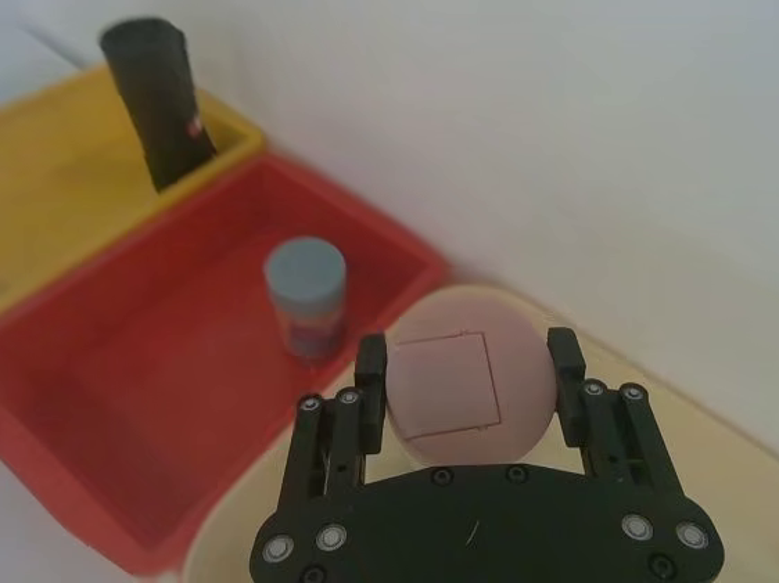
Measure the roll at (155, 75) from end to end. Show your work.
Real span ≈ 10.9 cm
Edge pixels: (133, 19), (193, 172)
Span in the image = √((193 - 133)² + (172 - 19)²) = 164 px
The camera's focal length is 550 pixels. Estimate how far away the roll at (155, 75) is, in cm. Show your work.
Depth = focal length × real span / span in the image = 550 × 10.9 / 164 = 36.6 cm
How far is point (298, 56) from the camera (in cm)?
36.6
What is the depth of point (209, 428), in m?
0.346
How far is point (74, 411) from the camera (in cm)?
34.2
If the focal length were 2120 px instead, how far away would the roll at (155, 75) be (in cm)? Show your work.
Depth = focal length × real span / span in the image = 2120 × 10.9 / 164 = 140.9 cm
